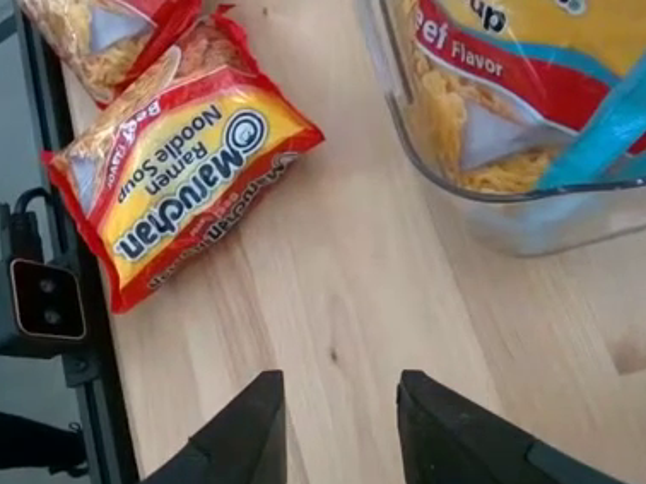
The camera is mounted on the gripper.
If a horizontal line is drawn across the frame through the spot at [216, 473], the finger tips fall above it.
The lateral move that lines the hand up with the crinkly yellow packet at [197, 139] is 0.058 m to the left.
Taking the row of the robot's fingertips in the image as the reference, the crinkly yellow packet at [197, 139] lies above it.
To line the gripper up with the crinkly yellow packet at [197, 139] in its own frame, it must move 0.036 m up.
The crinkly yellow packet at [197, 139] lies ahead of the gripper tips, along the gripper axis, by 0.190 m.
